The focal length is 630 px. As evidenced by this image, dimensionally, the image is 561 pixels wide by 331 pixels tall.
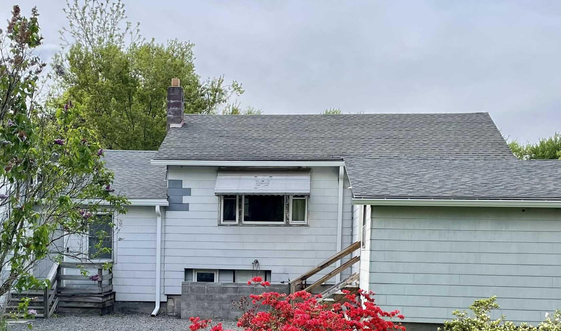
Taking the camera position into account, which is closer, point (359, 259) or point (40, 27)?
point (40, 27)

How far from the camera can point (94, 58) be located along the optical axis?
107ft

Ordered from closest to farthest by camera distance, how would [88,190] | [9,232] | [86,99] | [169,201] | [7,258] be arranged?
[9,232]
[88,190]
[7,258]
[169,201]
[86,99]

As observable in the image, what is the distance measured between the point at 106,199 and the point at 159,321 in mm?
4288

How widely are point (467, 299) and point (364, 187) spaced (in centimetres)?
275

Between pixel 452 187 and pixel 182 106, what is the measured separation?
9.74 m

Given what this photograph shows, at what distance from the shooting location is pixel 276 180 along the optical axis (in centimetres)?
1553

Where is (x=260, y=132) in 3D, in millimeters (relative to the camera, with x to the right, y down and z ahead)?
(-572, -919, 17721)

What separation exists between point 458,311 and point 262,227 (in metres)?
6.85

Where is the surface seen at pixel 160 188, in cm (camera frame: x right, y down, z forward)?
(-312, 61, 1606)

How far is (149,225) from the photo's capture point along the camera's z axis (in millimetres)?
15698

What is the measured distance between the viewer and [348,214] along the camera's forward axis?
15.6 metres

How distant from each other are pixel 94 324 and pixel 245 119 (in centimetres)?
807

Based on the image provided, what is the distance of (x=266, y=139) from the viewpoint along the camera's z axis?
17.1 m

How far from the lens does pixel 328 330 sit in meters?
6.97

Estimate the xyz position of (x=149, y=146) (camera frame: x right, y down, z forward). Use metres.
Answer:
(-6.70, -0.96, 31.62)

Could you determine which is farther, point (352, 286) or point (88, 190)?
point (352, 286)

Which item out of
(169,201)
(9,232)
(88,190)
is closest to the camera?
(9,232)

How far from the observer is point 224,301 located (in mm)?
14554

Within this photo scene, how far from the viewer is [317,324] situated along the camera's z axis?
697 cm

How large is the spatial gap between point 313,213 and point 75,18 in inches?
963

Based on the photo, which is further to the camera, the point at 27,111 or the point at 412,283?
the point at 412,283

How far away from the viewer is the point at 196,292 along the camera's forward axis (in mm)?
14583
